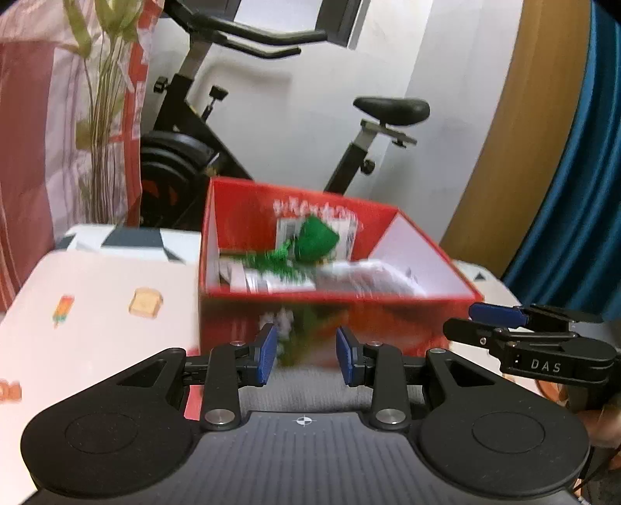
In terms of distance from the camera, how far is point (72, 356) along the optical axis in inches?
8.80

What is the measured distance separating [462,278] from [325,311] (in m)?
0.207

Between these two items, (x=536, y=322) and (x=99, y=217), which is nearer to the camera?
(x=536, y=322)

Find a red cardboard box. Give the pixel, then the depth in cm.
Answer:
[272,311], 21.7 cm

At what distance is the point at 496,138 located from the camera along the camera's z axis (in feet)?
1.934

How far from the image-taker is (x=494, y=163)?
60.6cm

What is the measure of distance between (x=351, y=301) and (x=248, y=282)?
17.6 centimetres

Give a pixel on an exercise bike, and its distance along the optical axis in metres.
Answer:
(202, 128), 0.739 metres

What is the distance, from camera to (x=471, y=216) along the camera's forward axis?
69.9cm

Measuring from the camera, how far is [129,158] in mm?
567

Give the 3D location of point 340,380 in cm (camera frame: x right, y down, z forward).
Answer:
(3.4, 11.3, 26.0)

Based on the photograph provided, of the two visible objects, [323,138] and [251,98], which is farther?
[323,138]

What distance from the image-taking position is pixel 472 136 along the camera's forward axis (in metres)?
0.679

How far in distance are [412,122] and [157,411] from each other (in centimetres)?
89.3

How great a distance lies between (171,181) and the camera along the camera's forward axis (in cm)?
78.5

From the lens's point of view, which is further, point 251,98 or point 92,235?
point 251,98

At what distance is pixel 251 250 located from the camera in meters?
0.436

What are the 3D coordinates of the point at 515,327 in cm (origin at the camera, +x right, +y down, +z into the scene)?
(19.1, 5.9, 20.8)

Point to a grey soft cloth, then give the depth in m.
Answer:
[311, 385], 0.249 m

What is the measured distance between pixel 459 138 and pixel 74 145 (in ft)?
3.132

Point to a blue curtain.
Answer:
(582, 175)
